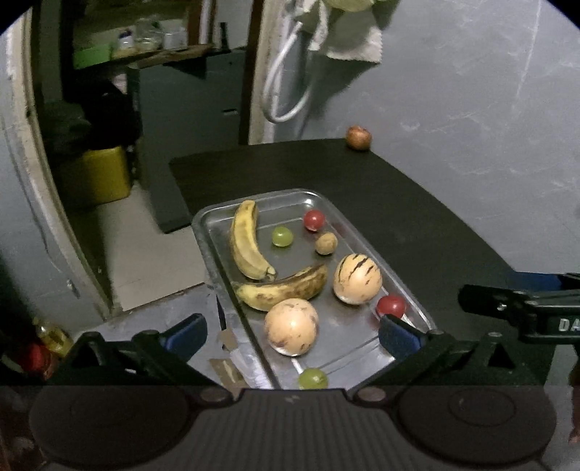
Q: distance from camera to the tan fruit at (290, 324)? Give it in mm. No need to be exact. Leave out the unit.
A: 219
Q: depth check: the smooth green fruit at (313, 378) vs the tray at (347, 350), which is farther
A: tray
Q: Looking at the tan fruit at (290, 324), how wide is it? Give it in mm. No need to be exact. Leave out the unit.
A: 48
Q: How far back from the lens is the banana at (305, 283)? Give it in mm. No need to be exact. Leave out the unit.
A: 276
